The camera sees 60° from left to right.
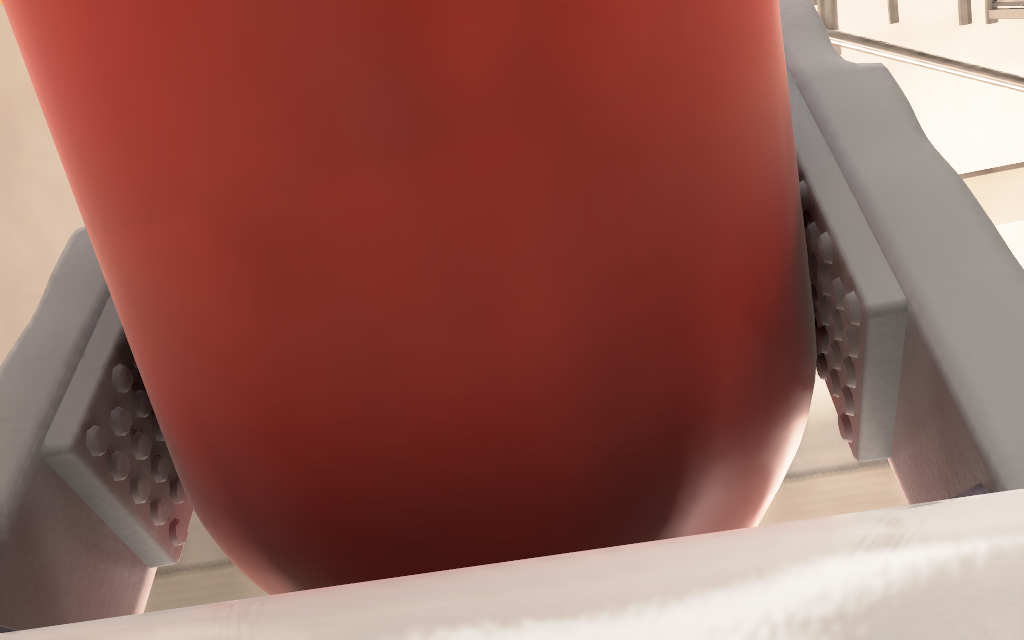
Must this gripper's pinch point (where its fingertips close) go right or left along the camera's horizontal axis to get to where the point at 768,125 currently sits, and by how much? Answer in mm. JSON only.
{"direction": "right", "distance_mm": 28}

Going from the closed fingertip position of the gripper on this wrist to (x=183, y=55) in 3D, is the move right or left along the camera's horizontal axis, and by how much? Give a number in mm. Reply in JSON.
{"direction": "left", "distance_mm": 17}

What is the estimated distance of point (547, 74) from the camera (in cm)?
6.2

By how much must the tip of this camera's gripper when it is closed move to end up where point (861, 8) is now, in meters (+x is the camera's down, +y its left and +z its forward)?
(-1.218, -1.416, 3.433)

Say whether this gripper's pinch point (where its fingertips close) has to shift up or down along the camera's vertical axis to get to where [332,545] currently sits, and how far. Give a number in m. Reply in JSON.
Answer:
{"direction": "down", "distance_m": 0.057}

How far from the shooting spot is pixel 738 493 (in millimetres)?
80

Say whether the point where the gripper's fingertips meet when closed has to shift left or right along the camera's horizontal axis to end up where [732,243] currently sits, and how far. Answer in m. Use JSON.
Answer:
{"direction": "right", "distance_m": 0.024}

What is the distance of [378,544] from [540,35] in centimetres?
4.2

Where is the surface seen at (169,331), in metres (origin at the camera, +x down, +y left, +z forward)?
(0.001, 0.029, 0.074)

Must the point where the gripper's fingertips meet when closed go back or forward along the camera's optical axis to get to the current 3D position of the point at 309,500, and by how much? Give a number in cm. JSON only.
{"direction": "back", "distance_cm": 6.8}

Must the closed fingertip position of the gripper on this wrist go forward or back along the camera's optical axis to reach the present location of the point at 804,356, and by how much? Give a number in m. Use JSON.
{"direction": "back", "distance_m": 0.055}

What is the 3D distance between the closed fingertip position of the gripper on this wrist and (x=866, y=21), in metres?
3.916

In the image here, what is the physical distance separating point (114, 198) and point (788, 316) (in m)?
0.059

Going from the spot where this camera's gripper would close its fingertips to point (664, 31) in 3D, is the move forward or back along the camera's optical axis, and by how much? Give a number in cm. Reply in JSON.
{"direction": "back", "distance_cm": 7.5}

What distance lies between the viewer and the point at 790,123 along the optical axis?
84 millimetres

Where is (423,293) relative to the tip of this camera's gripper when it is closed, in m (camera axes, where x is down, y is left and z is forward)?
(0.037, 0.001, -0.076)

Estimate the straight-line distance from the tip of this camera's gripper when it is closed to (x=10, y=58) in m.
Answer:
4.471

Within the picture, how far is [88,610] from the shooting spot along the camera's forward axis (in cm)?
8.8

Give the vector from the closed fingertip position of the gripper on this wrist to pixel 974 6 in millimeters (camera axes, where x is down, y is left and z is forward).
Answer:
(-1215, -1855, 3402)

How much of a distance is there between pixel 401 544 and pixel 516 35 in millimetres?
41
